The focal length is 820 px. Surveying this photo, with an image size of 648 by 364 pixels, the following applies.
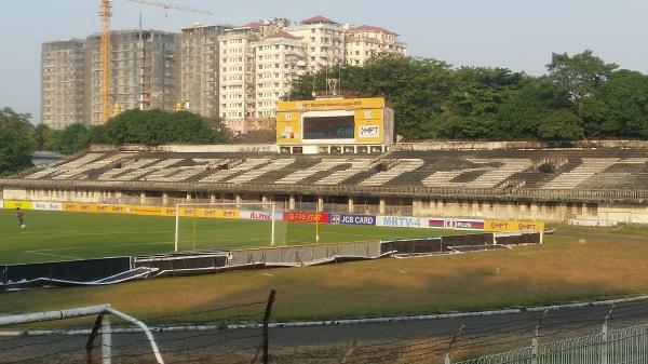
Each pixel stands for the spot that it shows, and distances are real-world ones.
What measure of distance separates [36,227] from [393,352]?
5445cm

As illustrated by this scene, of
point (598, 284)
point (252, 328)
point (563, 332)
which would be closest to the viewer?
point (563, 332)

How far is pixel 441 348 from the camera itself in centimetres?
1833

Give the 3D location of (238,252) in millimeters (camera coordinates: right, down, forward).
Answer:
(-3960, 3238, 37875)

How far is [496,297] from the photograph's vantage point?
99.1 ft

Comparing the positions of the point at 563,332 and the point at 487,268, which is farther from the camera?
the point at 487,268

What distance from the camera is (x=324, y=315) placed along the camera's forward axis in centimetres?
2522

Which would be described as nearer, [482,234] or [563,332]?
[563,332]

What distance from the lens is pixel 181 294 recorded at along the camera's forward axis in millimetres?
29969

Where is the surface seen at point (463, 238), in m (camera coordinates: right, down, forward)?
(8.28, 3.33, 48.62)

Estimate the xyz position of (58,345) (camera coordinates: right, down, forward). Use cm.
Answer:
(-637, 392, 1973)

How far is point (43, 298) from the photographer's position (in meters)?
29.2

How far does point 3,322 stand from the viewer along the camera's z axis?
784 centimetres

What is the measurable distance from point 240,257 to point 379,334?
16.7m

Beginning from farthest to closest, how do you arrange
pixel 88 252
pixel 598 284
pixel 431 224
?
pixel 431 224
pixel 88 252
pixel 598 284

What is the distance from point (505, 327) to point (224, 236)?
32751 mm

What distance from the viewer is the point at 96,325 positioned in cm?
847

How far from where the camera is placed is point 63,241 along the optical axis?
5375 centimetres

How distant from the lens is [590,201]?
69.5 meters

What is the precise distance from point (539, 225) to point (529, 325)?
1542 inches

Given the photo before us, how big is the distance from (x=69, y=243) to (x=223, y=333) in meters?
33.3

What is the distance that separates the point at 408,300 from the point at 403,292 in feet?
7.38
